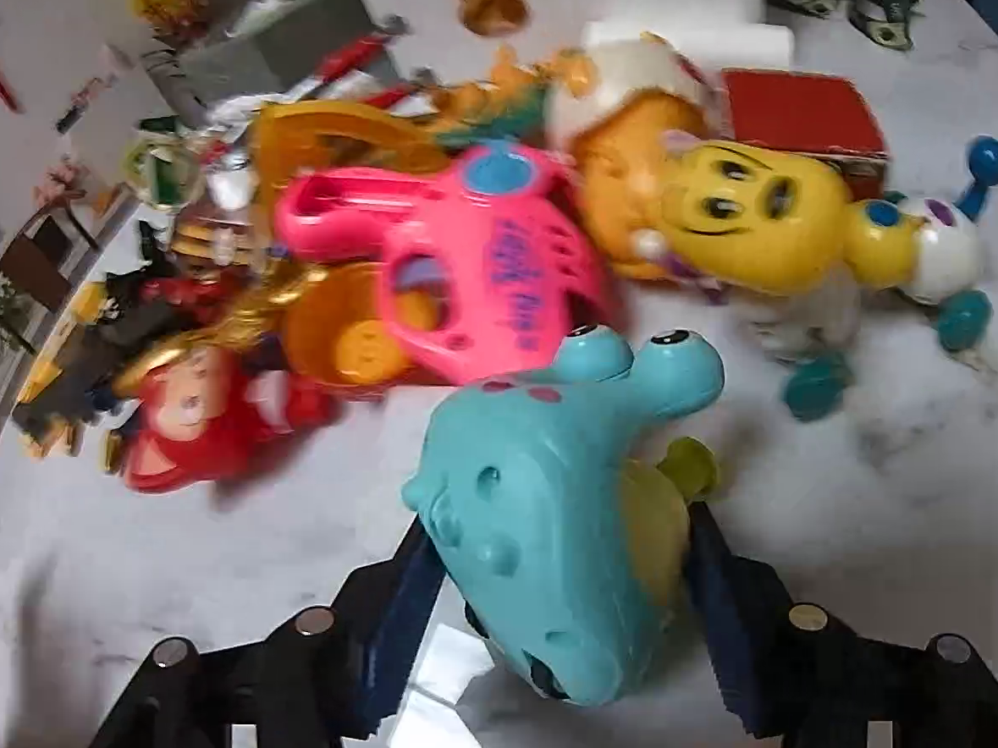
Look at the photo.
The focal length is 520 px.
| greater camera distance (the teal bug-eyed toy @ 560,538, the red doll @ 208,412) | red doll |
| true width of the teal bug-eyed toy @ 560,538 (cm) | 5.4 |
| range to the pink toy @ 481,228 (cm) | 14.3 |
